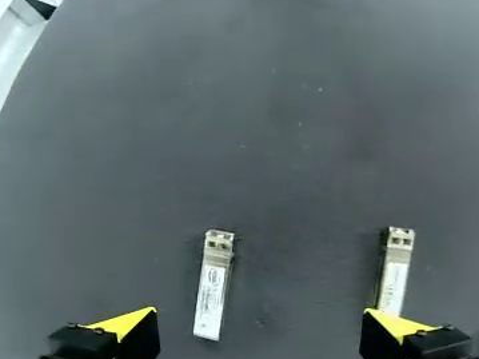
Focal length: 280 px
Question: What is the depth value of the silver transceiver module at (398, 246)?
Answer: around 126 mm

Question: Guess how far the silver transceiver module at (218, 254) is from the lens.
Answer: around 137 mm

